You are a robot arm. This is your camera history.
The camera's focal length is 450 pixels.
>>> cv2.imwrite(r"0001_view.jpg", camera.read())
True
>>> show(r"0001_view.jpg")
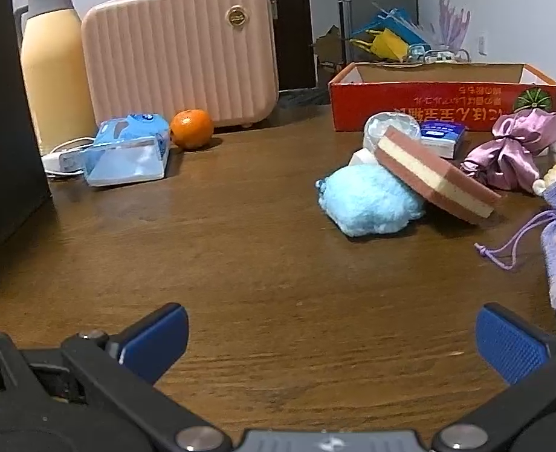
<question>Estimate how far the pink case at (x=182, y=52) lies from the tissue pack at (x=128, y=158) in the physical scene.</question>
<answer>I get 21.9 centimeters.</answer>
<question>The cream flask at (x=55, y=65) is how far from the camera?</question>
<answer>Around 66.3 centimeters.</answer>
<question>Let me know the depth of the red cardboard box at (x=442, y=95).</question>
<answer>Looks like 56.8 centimeters.</answer>
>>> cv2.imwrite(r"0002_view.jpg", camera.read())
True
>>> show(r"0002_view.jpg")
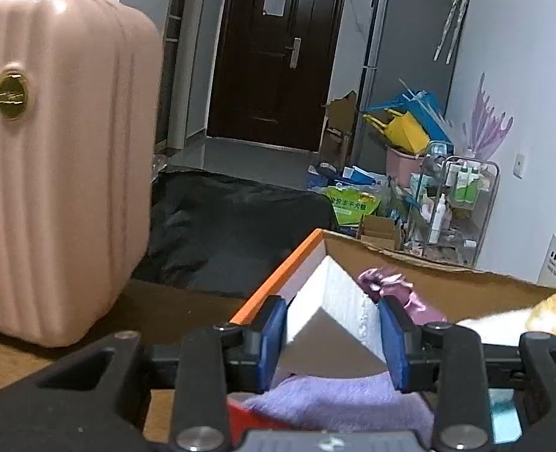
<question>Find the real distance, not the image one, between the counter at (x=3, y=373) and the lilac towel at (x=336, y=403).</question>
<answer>approx 22.7 centimeters</answer>
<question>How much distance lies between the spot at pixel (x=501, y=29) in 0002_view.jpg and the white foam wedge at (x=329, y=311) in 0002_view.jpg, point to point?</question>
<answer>The distance is about 223.5 centimeters.</answer>
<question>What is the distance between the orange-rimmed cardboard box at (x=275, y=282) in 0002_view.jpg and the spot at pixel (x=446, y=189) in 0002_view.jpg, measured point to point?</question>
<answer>roughly 163.4 centimeters</answer>
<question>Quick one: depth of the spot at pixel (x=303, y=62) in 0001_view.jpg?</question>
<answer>Maybe 481.9 centimeters.</answer>
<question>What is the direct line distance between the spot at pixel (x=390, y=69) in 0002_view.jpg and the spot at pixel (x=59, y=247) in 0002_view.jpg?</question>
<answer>Just about 268.9 centimeters.</answer>
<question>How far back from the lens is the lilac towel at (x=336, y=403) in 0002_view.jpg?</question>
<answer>About 18.7 centimeters.</answer>
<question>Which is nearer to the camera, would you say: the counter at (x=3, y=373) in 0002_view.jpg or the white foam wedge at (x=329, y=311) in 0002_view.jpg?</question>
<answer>The white foam wedge sits closer.</answer>
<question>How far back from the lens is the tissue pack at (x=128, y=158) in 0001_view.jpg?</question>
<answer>It's about 52.8 centimeters away.</answer>
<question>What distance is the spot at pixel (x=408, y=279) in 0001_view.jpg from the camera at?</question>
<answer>It's 30.2 centimeters away.</answer>
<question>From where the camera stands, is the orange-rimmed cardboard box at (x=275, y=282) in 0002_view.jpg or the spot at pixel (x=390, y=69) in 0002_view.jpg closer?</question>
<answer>I'd say the orange-rimmed cardboard box at (x=275, y=282) in 0002_view.jpg.</answer>
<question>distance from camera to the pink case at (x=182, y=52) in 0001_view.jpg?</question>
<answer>Close to 64.7 centimeters.</answer>
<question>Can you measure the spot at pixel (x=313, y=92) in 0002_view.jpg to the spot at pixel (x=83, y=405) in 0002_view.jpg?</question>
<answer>Best guess: 459.2 centimeters.</answer>
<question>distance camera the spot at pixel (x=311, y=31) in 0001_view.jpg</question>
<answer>Roughly 465.2 centimeters.</answer>
